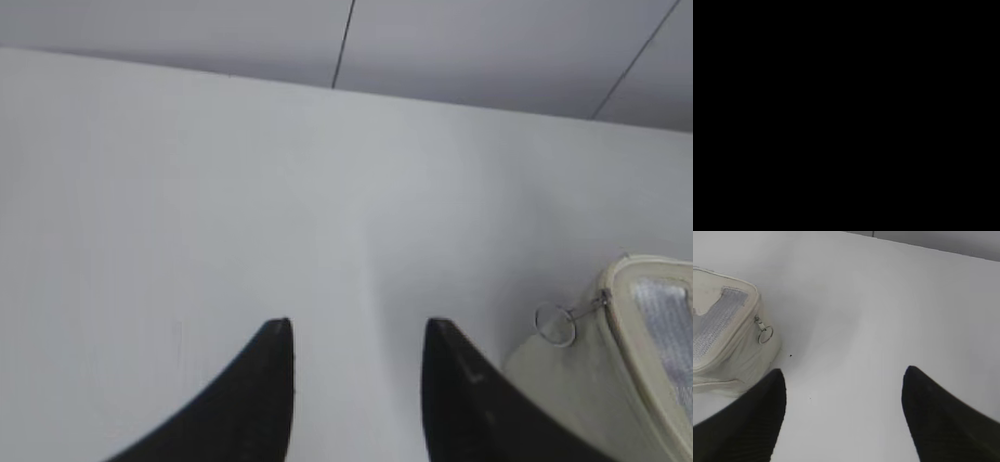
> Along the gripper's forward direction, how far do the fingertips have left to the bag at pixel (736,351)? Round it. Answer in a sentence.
The forward offset of the bag at pixel (736,351) from the gripper's fingertips along the approach axis is 0.16 m.
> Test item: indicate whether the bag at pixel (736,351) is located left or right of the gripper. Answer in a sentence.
The side of the gripper that the bag at pixel (736,351) is on is the left.
